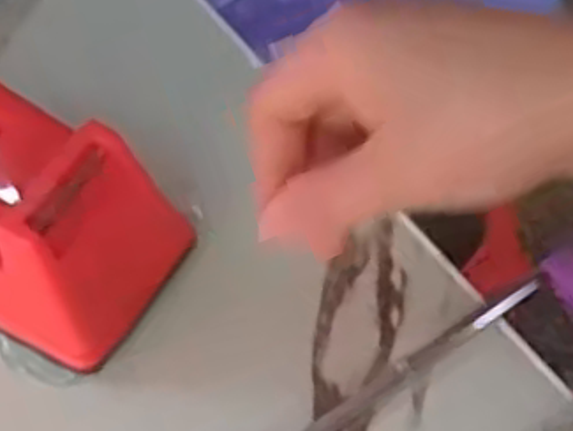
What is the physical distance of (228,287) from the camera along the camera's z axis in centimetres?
37.0

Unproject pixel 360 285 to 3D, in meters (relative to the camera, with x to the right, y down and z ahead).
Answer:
(0.025, 0.024, 0.363)

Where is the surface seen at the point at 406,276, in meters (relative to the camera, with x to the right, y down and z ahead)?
(0.041, 0.021, 0.363)

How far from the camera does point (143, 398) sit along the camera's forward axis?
35.4cm

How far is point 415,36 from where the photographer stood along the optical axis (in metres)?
0.281

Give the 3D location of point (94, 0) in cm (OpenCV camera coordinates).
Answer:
(-7.4, -8.4, 45.1)

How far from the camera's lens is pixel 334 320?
358 mm

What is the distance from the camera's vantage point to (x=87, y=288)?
33.2 centimetres

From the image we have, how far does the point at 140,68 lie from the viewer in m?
0.432

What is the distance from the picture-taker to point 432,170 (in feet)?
0.911

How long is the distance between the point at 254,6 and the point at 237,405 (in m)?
0.445

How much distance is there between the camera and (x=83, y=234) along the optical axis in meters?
0.325

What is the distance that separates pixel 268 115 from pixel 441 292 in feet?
0.282

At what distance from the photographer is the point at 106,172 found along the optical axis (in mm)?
324

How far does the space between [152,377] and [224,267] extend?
0.143 feet
